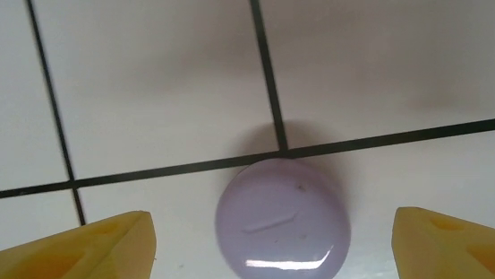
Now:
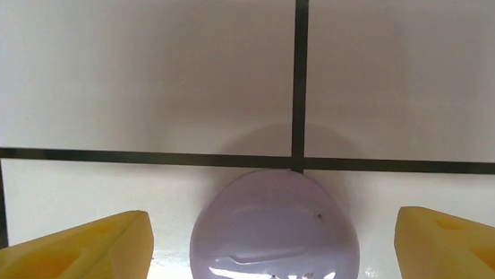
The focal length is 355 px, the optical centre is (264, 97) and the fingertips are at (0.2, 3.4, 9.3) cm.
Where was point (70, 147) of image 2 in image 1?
[122, 171]
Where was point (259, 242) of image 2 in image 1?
[256, 217]
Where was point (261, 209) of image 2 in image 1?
[253, 191]
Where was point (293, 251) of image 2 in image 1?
[283, 219]
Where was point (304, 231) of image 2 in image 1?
[290, 201]
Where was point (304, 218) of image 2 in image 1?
[287, 191]
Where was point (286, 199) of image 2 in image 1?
[271, 179]
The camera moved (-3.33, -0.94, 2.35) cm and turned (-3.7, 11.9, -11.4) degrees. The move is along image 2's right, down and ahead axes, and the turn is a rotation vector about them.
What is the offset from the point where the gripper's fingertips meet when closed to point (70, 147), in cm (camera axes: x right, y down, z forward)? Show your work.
Same point in image 1: (122, 171)
Lens distortion: small
Corrected for the turn = (122, 171) rotated by (3.7, -11.9, 11.4) degrees = (18, 114)
Disparity in x = 18 - 70 = -52 px
Pixels from centre = 18 - 264 = -246 px
Depth = (focal length * move right - pixels from centre * move ahead) / disparity = (355 * (-3.33) - (-246) * 2.35) / (-52) = (-1182.15 - (-578.1)) / (-52) = -604.05 / (-52) = 11.6 cm
Right of the camera = (x - centre x) * depth / focal length = (70 - 264) * 11.6 / 355 = -6.3 cm
Down from the camera = (y - centre y) * depth / focal length = (147 - 97) * 11.6 / 355 = 1.6 cm
Offset = (right, down, depth) - fingertips = (-6.3, 1.6, 11.6) - (0.2, 3.4, 9.3) = (-6.5, -1.8, 2.3) cm
If I closed now, would that point be between the fingertips? no
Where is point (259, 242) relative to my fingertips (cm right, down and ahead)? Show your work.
Same point in image 1: (256, 217)
Lens distortion: small
Corrected for the turn = (256, 217) rotated by (3.7, -11.9, 11.4) degrees = (160, 184)
Disparity in x = 160 - 259 = -99 px
Pixels from centre = 160 - 264 = -104 px
Depth = (focal length * move right - pixels from centre * move ahead) / disparity = (355 * (-3.33) - (-104) * 2.35) / (-99) = (-1182.15 - (-244.4)) / (-99) = -937.75 / (-99) = 9.5 cm
Right of the camera = (x - centre x) * depth / focal length = (259 - 264) * 9.5 / 355 = -0.1 cm
Down from the camera = (y - centre y) * depth / focal length = (242 - 97) * 9.5 / 355 = 3.9 cm
Offset = (right, down, depth) - fingertips = (-0.1, 3.9, 9.5) - (0.2, 3.4, 9.3) = (-0.3, 0.5, 0.2) cm
If I closed now, would that point be between the fingertips? yes
